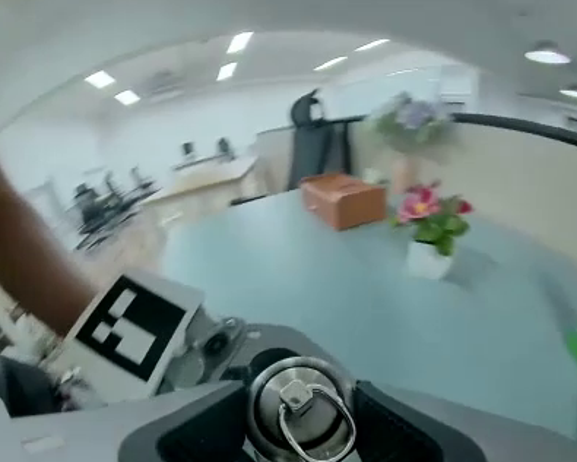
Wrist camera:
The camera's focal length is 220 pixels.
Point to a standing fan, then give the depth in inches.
I can't answer that: there isn't a standing fan in the photo.
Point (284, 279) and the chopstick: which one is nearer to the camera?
This image doesn't seem to have a chopstick in it.
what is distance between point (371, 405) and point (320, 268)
approximately 13.4 in
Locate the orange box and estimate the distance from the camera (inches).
(346, 198), 19.7 in
